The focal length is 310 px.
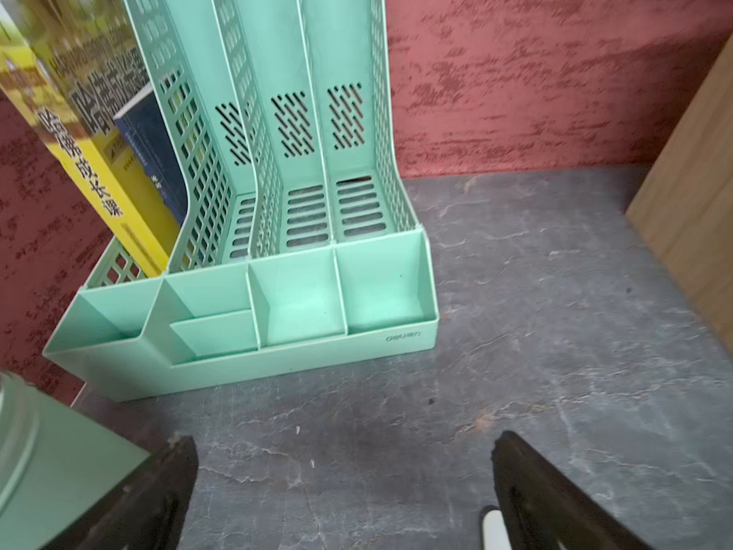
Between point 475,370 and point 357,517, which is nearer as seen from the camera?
point 357,517

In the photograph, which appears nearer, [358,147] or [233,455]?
[233,455]

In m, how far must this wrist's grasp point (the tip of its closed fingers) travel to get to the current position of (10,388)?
0.17

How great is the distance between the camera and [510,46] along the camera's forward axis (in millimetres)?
401

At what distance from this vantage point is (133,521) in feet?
0.21

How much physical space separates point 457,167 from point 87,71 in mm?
475

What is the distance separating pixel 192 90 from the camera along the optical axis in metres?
0.39

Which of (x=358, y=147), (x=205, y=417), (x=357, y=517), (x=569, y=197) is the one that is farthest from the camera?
(x=358, y=147)

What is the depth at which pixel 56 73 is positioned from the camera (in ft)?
0.72

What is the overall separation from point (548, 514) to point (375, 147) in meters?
0.47

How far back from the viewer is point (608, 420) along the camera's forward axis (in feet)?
0.84

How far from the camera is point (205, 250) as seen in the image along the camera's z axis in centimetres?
36.8

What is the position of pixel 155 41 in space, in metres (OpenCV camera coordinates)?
(-0.225, -0.233, 0.310)

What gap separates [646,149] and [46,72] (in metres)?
0.70

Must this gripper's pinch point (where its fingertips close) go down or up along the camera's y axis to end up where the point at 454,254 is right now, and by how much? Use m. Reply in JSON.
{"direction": "up", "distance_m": 0.073}

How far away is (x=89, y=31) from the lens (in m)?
0.26

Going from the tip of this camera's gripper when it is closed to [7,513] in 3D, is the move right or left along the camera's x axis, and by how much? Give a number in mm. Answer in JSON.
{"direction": "left", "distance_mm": 150}

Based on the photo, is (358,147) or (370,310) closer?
(370,310)

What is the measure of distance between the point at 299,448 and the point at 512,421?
17.6 cm

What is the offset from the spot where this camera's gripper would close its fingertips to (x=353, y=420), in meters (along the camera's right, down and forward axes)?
(-0.004, 0.068, 0.172)

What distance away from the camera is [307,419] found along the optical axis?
270mm

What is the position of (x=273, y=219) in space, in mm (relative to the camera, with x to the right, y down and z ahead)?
(-125, -69, 403)

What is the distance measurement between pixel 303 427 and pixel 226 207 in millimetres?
329

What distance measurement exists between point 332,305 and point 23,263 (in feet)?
1.08

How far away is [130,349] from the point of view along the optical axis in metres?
0.23

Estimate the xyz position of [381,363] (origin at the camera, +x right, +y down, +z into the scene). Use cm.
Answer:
(1.4, 8.0, 29.9)

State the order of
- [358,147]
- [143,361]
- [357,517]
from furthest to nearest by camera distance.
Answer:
[358,147], [143,361], [357,517]
